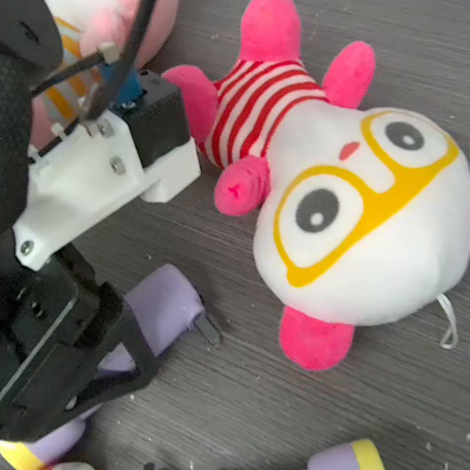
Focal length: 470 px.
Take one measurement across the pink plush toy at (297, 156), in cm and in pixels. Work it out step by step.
Actual span ~ 17.2 cm
Opposite edges: (228, 74), (421, 306)
Apparent span = sqrt((421 - 228)**2 + (306 - 74)**2) = 302 px
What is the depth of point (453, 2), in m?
0.383
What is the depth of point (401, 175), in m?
0.217
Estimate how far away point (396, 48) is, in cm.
36.7
